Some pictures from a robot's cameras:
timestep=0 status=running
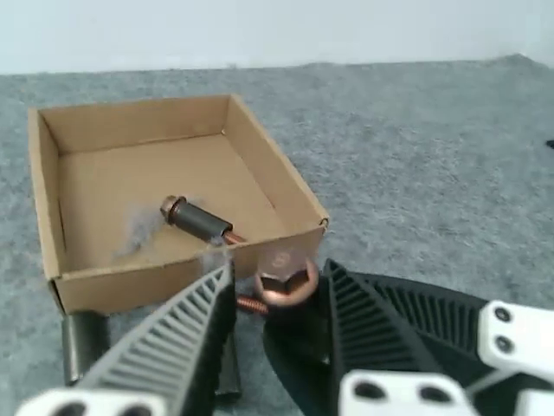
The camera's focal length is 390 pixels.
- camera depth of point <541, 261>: 32.6 cm
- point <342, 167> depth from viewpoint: 37.7 cm
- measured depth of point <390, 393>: 7.2 cm
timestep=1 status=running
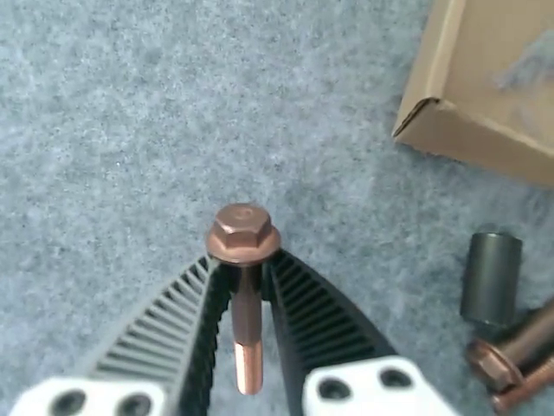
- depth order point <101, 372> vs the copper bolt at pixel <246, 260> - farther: the copper bolt at pixel <246, 260>
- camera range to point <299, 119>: 18.8 cm
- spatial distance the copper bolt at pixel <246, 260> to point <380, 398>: 5.4 cm
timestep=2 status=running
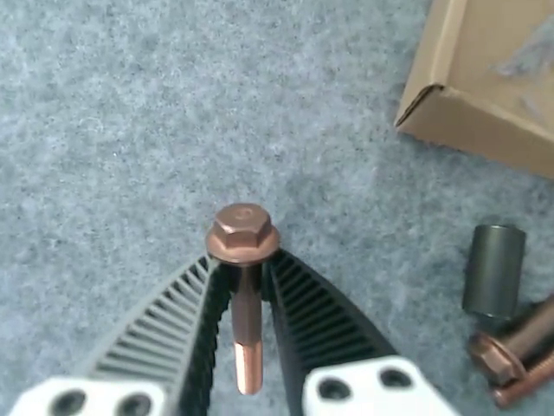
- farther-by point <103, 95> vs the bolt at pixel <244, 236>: 7.2 cm
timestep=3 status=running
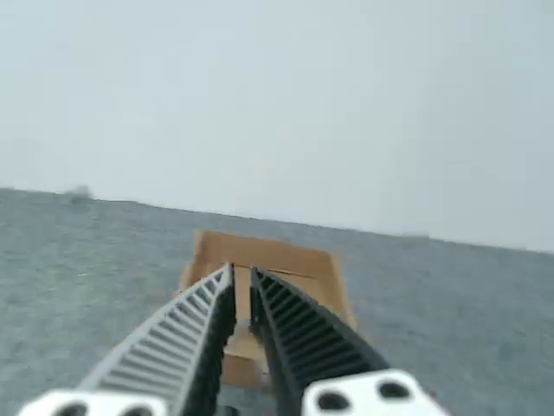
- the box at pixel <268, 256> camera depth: 49.1 cm
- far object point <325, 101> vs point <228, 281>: point <325, 101>
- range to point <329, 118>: 54.8 cm
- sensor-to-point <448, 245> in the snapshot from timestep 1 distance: 17.4 cm
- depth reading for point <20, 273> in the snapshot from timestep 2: 17.6 cm
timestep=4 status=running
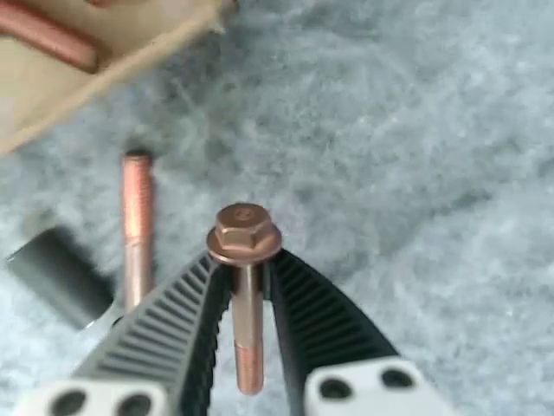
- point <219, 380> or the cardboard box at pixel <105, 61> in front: the cardboard box at pixel <105, 61>
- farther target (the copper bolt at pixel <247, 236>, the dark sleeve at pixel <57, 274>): the dark sleeve
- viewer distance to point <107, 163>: 12.6 cm
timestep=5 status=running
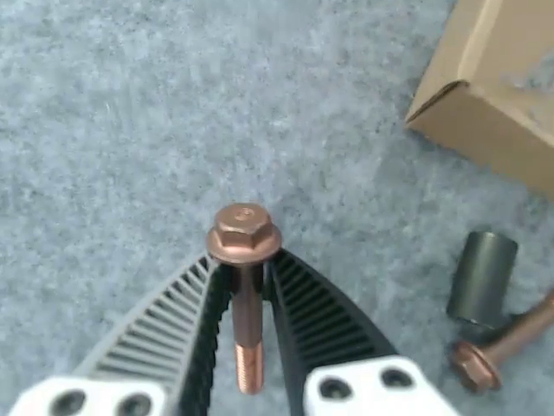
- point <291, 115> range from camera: 17.2 cm
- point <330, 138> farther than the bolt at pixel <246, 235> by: 6.3 cm
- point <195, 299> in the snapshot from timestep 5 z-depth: 9.9 cm
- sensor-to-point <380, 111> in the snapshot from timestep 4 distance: 11.7 cm
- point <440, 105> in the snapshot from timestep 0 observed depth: 48.2 cm
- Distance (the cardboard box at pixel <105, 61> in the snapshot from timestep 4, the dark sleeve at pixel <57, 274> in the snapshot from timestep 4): 7.5 cm
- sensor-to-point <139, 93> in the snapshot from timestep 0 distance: 43.0 cm
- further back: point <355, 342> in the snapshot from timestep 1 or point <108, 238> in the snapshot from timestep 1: point <108, 238> in the snapshot from timestep 1
